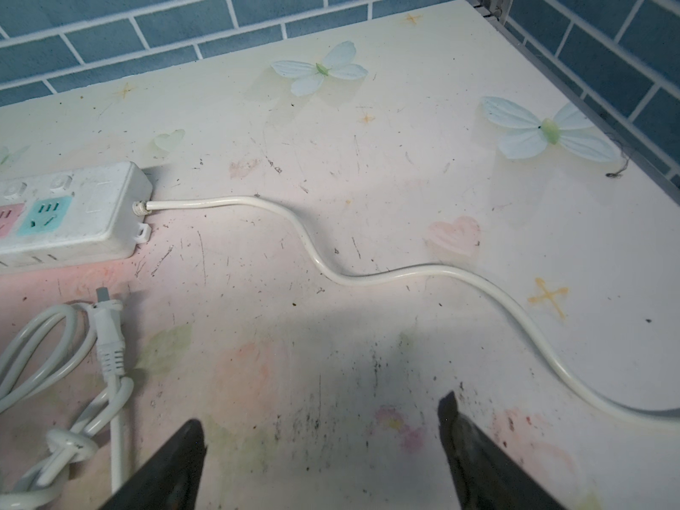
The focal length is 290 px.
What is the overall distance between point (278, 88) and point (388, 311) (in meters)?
0.279

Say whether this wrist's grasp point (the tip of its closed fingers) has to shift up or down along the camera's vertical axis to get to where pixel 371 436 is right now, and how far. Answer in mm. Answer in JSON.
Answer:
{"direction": "down", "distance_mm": 39}

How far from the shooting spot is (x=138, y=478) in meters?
0.065

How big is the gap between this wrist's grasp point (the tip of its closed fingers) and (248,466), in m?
0.091

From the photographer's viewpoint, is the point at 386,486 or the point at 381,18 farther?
the point at 381,18

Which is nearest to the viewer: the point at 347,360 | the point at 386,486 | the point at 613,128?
the point at 386,486

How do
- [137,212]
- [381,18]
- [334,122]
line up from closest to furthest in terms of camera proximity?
[137,212] → [334,122] → [381,18]

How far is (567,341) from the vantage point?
17.8 centimetres

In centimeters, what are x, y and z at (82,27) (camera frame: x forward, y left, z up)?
(34.8, 32.8, 26.9)

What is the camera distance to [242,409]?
0.164 meters

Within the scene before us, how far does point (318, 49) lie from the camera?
0.372 m

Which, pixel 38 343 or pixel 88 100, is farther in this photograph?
pixel 88 100

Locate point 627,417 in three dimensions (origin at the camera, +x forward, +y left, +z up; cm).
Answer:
(15.5, -14.7, -7.8)

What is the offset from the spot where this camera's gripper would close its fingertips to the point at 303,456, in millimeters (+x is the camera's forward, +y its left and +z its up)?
(59, 13, -49)

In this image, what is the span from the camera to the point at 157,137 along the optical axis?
0.307 metres

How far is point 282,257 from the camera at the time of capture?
21.7cm

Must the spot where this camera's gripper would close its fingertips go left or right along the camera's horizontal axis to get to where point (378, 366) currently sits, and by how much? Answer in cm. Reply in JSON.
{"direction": "right", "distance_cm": 2.9}

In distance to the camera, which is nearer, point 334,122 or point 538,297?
point 538,297

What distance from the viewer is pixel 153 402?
16.9 centimetres

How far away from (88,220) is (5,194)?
101 mm

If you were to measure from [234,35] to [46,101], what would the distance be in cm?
26.7

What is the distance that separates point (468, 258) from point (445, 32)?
1.002 feet

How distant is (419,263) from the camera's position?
20.9 centimetres

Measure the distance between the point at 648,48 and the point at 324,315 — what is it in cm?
38.1

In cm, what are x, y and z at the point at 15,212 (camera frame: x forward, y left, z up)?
(21.7, 26.9, 3.3)

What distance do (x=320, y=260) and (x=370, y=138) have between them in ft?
0.456

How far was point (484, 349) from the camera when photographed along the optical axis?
177 mm
